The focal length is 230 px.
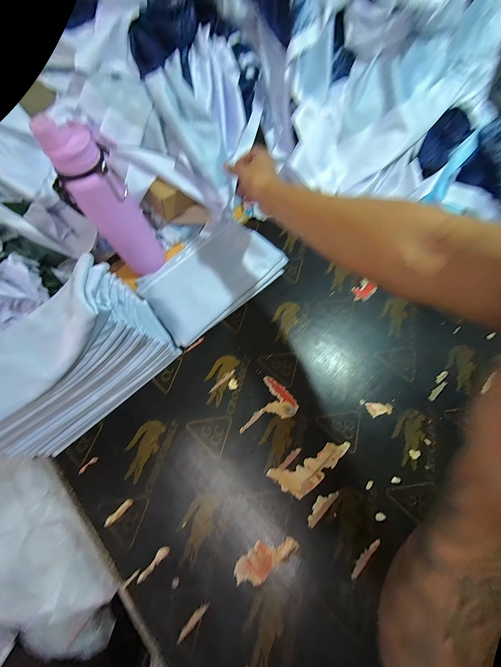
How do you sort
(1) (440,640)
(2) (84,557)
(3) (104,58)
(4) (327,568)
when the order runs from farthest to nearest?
(2) (84,557)
(3) (104,58)
(4) (327,568)
(1) (440,640)

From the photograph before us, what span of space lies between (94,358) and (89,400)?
120 millimetres

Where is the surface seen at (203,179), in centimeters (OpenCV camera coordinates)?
(-9.8, -32.4, 47.9)

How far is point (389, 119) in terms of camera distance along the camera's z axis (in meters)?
0.51

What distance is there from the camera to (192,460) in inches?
17.16

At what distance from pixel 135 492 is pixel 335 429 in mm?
392

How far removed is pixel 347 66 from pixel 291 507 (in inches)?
35.82

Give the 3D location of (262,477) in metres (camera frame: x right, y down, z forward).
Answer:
(0.023, 0.268, 0.424)

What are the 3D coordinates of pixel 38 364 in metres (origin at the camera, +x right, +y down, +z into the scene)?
(-0.273, 0.040, 0.293)

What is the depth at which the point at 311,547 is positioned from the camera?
0.39 meters

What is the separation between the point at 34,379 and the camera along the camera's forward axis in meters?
0.29

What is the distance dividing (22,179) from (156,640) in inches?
30.85

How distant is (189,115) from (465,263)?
54.3cm

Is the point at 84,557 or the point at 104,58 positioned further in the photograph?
the point at 84,557

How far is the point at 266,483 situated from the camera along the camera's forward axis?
1.380 ft

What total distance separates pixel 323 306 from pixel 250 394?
0.890 ft

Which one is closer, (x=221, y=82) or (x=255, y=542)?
(x=255, y=542)

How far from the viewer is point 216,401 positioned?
476mm

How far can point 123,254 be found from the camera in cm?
50.5

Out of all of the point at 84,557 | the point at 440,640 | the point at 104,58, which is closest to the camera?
the point at 440,640

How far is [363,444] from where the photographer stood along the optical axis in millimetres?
442

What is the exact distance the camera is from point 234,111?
480mm
